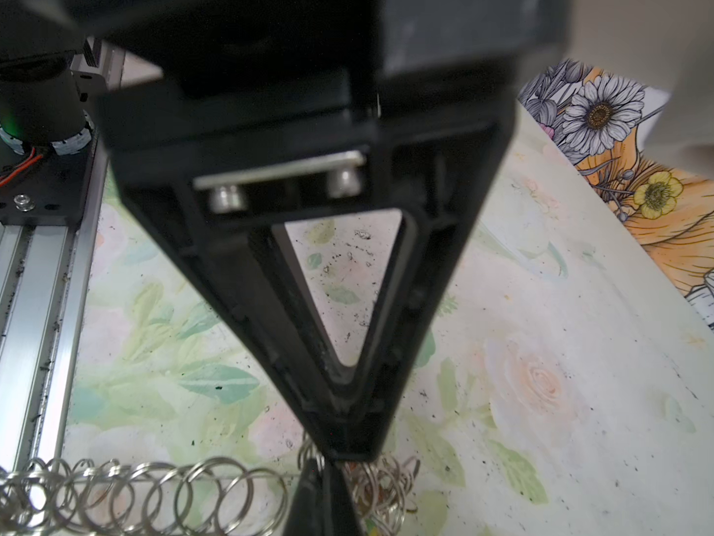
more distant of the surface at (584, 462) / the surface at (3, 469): surface at (584, 462)
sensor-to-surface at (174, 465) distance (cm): 18.7
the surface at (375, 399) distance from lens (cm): 7.7
